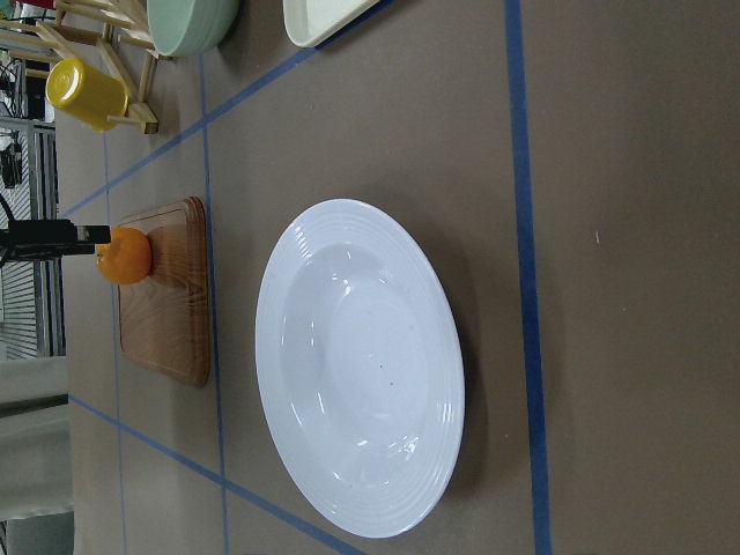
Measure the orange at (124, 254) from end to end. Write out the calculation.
True size ≈ 7.1 cm
Edges: (124, 228), (124, 283)
Size in pixels = 283 - 228 = 55 px
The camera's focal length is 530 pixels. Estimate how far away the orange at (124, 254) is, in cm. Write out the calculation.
Depth = focal length · true size / size in pixels = 530 · 7.1 / 55 = 68.4 cm
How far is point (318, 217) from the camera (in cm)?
37.7
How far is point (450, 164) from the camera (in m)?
0.326
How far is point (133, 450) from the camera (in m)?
0.831
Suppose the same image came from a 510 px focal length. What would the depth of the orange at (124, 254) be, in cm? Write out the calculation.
Depth = focal length · true size / size in pixels = 510 · 7.1 / 55 = 65.8 cm
